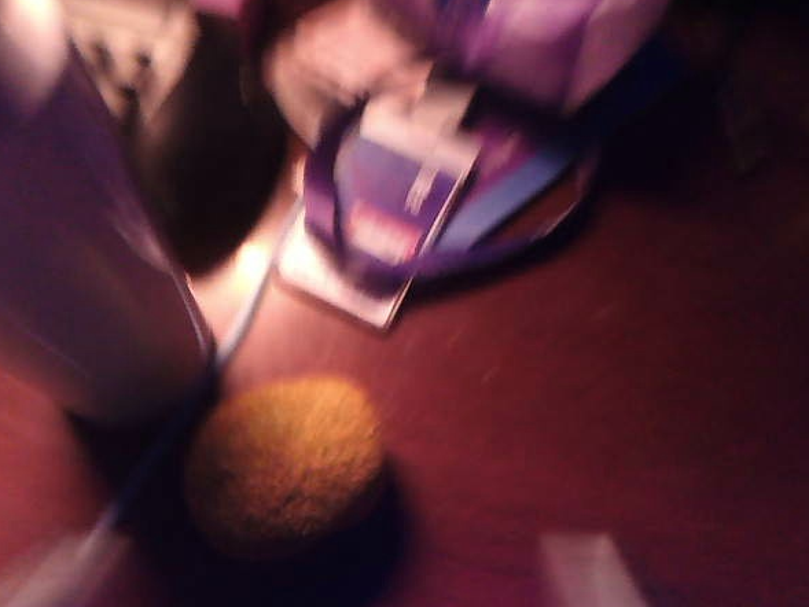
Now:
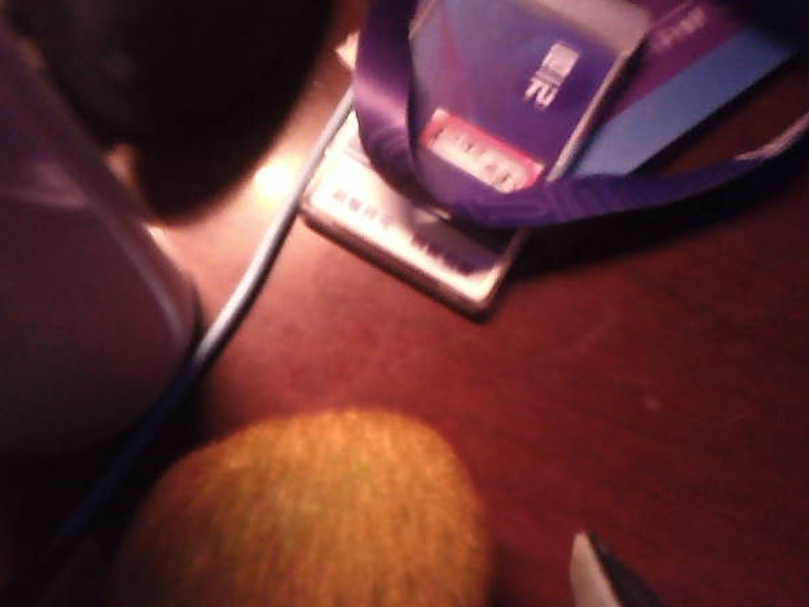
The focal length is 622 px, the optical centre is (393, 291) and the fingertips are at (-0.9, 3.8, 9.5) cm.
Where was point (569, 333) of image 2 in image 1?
[437, 340]
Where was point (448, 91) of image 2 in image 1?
[359, 205]
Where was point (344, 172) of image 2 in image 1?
[298, 254]
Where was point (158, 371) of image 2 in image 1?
[193, 370]
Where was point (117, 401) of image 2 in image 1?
[173, 385]
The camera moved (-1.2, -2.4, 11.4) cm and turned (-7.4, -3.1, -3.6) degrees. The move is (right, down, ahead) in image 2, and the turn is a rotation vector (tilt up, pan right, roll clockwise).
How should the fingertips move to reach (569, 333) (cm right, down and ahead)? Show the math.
Match in image 1: (437, 340)
Lens distortion: small
With the camera's turn undone = (437, 340) rotated by (7.4, 3.1, 3.6) degrees = (470, 263)
Disparity in x = 470 − 569 = -99 px
Pixels from centre = 470 − 393 = 77 px
Depth = (focal length × move right − pixels from centre × move ahead) / disparity = (622 × (-1.2) − 77 × 11.4) / (-99) = (-746.4 − 877.8) / (-99) = -1624.2 / (-99) = 16.4 cm
Right of the camera = (x − centre x) × depth / focal length = (569 − 393) × 16.4 / 622 = 4.6 cm
Down from the camera = (y − centre y) × depth / focal length = (333 − 291) × 16.4 / 622 = 1.1 cm
From the fingertips = (right, down, depth) − fingertips = (4.6, 1.1, 16.4) − (-0.9, 3.8, 9.5) = (5.5, -2.7, 6.9) cm
Between the fingers? no
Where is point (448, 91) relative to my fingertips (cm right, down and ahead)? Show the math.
Match in image 1: (359, 205)
Lens distortion: small
With the camera's turn undone = (359, 205) rotated by (7.4, 3.1, 3.6) degrees = (400, 120)
Disparity in x = 400 − 448 = -48 px
Pixels from centre = 400 − 393 = 7 px
Depth = (focal length × move right − pixels from centre × move ahead) / disparity = (622 × (-1.2) − 7 × 11.4) / (-48) = (-746.4 − 79.8) / (-48) = -826.2 / (-48) = 17.2 cm
Right of the camera = (x − centre x) × depth / focal length = (448 − 393) × 17.2 / 622 = 1.5 cm
Down from the camera = (y − centre y) × depth / focal length = (91 − 291) × 17.2 / 622 = -5.5 cm
From the fingertips = (right, down, depth) − fingertips = (1.5, -5.5, 17.2) − (-0.9, 3.8, 9.5) = (2.4, -9.3, 7.7) cm
Between the fingers? no
